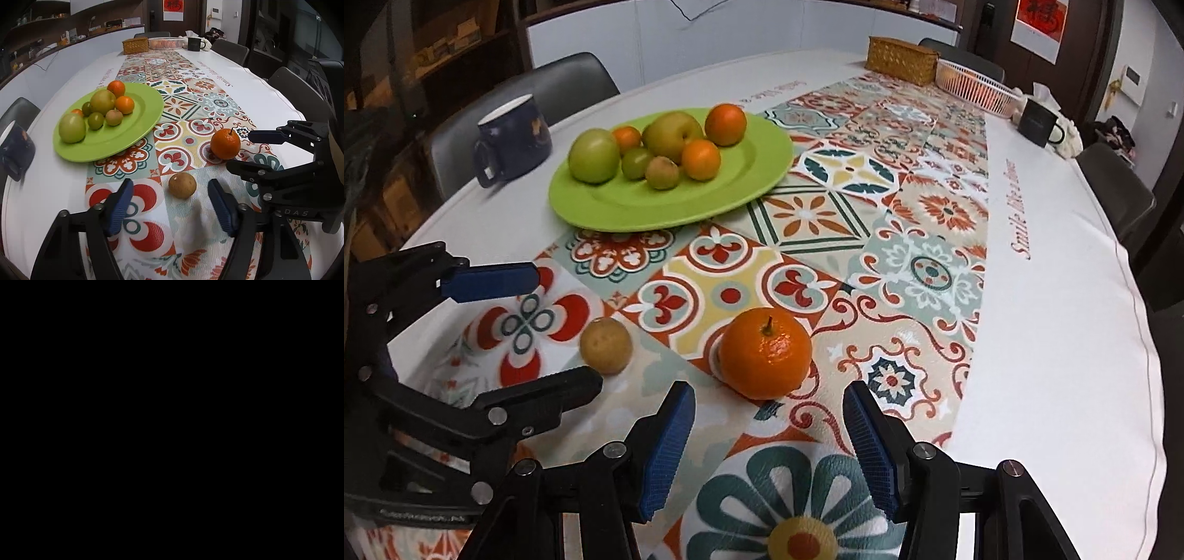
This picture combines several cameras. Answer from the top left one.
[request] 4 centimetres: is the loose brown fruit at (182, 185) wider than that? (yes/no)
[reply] no
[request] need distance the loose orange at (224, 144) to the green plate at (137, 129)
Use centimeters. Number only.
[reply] 11.9
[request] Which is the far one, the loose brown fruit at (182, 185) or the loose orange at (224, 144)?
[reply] loose orange
